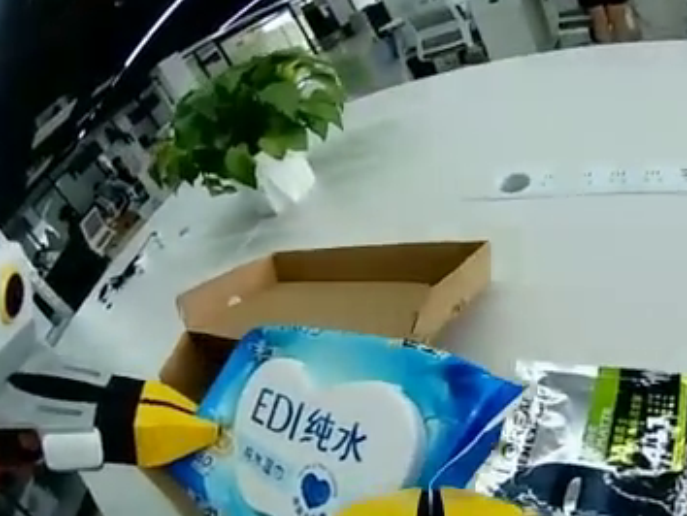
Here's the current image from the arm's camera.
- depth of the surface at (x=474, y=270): 31.3 cm
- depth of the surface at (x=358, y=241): 55.1 cm
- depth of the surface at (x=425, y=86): 97.9 cm
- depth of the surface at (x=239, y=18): 573.8 cm
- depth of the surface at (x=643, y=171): 36.2 cm
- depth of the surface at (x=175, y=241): 112.1 cm
